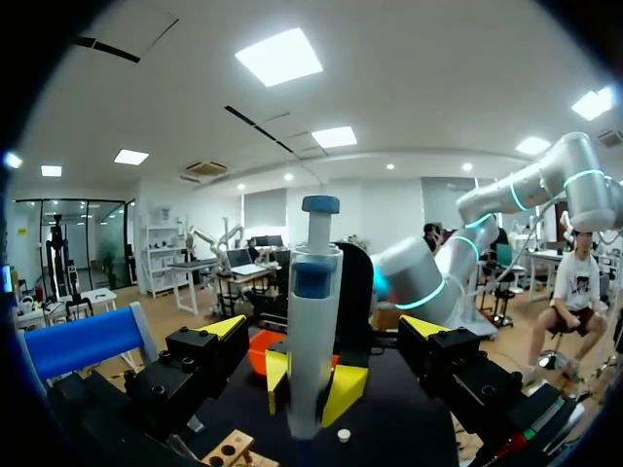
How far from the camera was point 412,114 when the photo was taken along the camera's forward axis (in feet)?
6.876

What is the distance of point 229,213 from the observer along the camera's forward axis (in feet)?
19.589

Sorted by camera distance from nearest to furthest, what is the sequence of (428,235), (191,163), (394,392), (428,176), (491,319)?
1. (394,392)
2. (491,319)
3. (191,163)
4. (428,235)
5. (428,176)

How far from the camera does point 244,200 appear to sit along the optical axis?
6.311 metres

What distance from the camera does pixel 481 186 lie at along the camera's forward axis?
428.4 cm

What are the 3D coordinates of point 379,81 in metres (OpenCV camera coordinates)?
(0.573, -1.613, 1.527)

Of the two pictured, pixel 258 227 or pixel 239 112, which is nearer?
pixel 239 112

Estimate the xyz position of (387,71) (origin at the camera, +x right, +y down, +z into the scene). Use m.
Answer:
(0.621, -1.609, 1.357)

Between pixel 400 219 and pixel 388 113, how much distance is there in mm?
3159

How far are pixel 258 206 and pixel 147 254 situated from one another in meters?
3.684

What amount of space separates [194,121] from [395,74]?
7.690ft

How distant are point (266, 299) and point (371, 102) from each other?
2.379m

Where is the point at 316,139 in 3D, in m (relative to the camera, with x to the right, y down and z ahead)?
(-0.070, -1.603, 2.913)

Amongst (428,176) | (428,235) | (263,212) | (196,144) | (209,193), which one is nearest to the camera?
(196,144)

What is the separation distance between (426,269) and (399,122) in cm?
282.0

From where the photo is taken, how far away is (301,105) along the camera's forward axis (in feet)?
6.587

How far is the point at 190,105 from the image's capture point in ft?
5.065

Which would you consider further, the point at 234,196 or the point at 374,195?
the point at 234,196

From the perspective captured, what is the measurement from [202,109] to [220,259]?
6.546 feet

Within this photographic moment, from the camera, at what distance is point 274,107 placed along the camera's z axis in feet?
6.510

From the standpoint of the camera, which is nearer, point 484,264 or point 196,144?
point 484,264

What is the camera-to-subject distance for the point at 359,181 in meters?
5.165

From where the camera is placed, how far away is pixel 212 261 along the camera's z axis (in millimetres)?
3236
